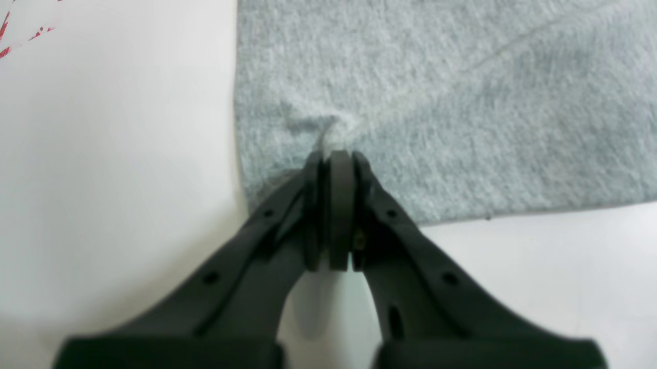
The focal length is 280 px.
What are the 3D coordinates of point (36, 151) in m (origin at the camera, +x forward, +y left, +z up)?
(0.150, 0.164, 0.020)

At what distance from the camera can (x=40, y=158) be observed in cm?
15.0

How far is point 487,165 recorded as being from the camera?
0.437ft

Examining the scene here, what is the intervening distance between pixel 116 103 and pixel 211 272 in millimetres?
145

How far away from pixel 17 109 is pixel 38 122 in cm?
1.8

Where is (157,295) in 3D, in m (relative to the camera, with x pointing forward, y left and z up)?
(0.122, 0.077, -0.048)

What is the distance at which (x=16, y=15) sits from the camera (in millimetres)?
183

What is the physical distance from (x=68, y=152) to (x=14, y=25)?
0.12 metres

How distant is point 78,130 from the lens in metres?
0.15

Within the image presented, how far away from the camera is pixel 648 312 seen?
0.11m

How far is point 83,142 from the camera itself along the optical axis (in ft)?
0.49

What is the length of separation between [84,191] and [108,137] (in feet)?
0.10

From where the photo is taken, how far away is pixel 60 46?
0.17 meters

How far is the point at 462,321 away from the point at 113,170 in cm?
16.8

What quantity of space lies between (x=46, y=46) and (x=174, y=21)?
8.5 cm

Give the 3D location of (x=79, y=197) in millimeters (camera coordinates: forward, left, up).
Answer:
(141, 130, -5)

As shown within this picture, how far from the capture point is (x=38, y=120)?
15.6 cm

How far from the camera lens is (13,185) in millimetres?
144
